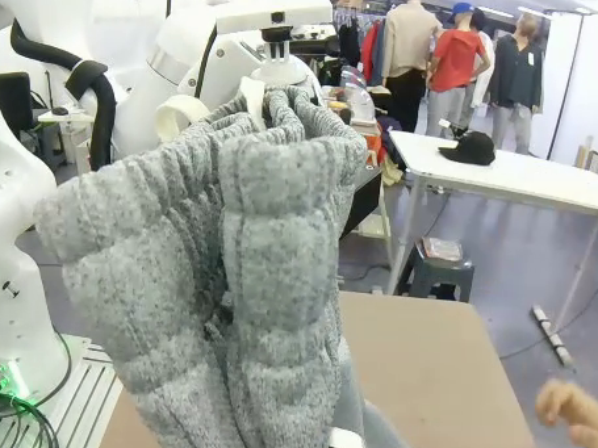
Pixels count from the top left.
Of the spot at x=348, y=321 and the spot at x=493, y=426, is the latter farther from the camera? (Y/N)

N

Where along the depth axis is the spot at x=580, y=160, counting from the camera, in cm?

421.9

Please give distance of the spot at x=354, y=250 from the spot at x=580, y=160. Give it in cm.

292.0

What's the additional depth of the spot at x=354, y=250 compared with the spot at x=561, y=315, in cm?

70.0

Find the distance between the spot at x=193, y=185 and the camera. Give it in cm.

8.2

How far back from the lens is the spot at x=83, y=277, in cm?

7.3

